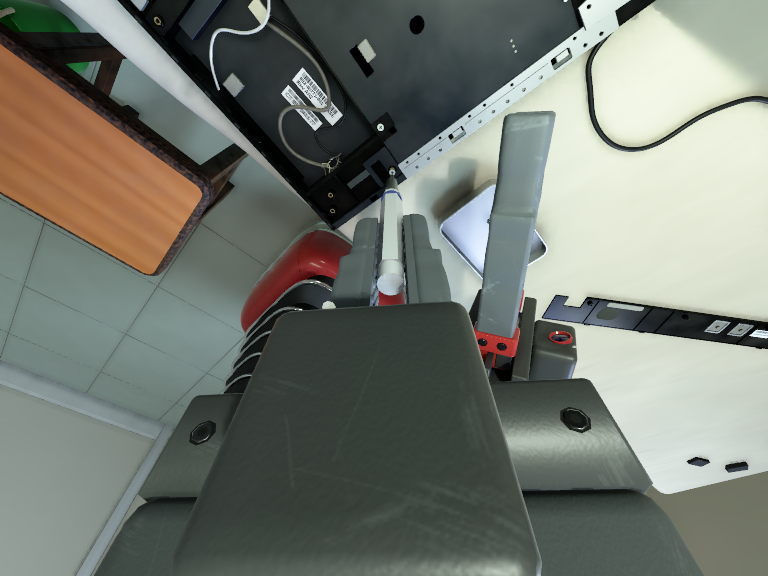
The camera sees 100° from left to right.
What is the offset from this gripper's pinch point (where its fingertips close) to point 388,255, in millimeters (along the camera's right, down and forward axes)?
(-2, 16, -38)

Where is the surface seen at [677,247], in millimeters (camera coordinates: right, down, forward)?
(272, -37, 298)

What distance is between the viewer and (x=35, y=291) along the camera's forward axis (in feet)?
4.45

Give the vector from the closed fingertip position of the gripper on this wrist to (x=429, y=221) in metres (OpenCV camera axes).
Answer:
(0.037, -0.030, 0.123)

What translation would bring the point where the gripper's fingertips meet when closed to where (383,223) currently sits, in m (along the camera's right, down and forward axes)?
(-0.004, -0.002, -0.012)

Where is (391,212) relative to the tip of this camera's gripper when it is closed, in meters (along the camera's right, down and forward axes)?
(0.000, -0.009, -0.003)

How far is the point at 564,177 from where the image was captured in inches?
10.30

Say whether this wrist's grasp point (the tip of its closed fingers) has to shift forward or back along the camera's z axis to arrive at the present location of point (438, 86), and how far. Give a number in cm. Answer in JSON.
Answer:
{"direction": "forward", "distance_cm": 4.2}

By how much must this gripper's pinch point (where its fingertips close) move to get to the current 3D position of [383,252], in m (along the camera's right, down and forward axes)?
(-0.004, 0.015, -0.035)

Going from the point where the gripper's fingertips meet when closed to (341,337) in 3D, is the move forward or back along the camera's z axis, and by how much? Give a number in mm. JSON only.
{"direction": "back", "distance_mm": 120}

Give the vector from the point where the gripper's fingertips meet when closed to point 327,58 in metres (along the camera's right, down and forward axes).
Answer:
(-0.039, -0.113, 0.034)

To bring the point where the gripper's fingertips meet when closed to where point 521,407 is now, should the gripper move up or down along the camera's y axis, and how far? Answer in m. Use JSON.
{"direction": "down", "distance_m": 0.051}

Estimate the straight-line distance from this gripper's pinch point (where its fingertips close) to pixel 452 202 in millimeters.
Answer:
132

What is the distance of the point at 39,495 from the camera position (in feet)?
4.93

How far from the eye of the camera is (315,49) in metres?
0.21

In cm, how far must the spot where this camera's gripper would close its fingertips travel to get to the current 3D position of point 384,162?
9.8

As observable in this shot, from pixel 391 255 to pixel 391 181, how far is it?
99 mm

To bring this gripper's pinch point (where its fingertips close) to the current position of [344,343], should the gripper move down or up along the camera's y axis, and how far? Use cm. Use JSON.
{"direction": "down", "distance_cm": 3.7}
